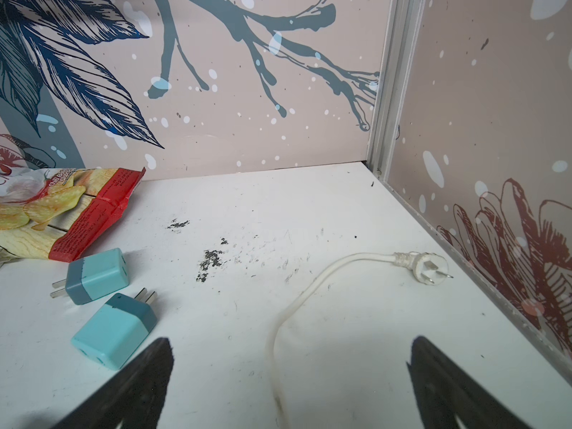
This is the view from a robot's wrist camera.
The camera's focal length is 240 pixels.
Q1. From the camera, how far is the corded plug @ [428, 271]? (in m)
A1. 0.249 meters

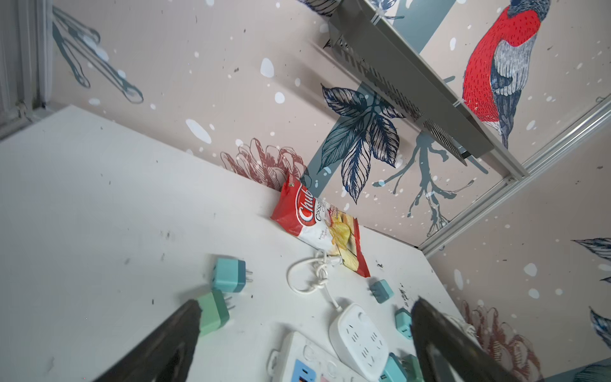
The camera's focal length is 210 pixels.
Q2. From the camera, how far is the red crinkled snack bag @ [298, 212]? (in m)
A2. 0.478 meters

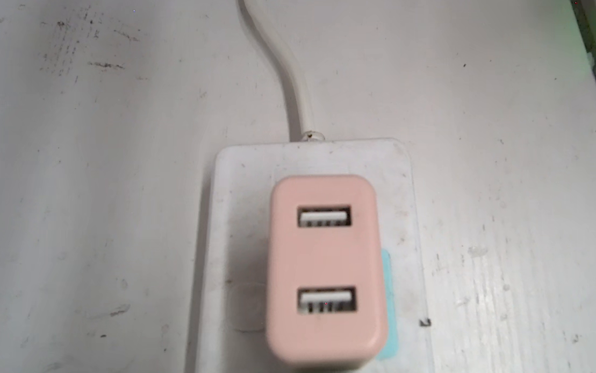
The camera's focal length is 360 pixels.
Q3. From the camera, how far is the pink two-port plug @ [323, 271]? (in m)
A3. 0.077 meters

